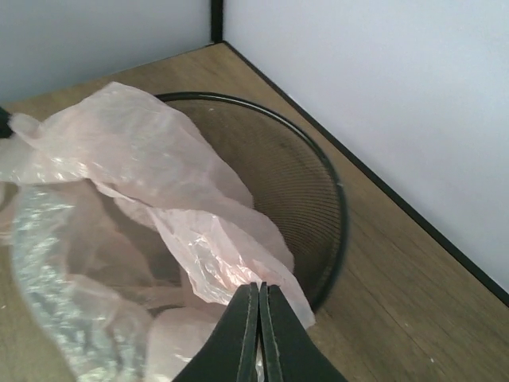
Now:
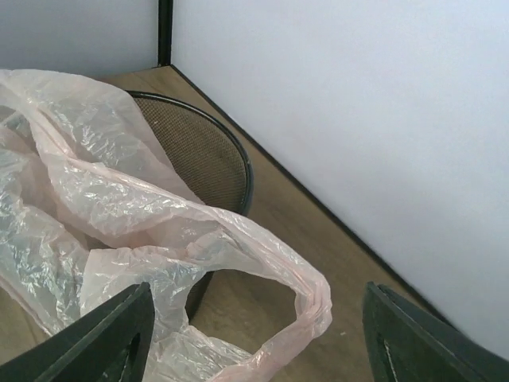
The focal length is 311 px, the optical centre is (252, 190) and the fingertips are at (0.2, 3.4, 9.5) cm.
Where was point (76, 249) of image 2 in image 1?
[136, 330]
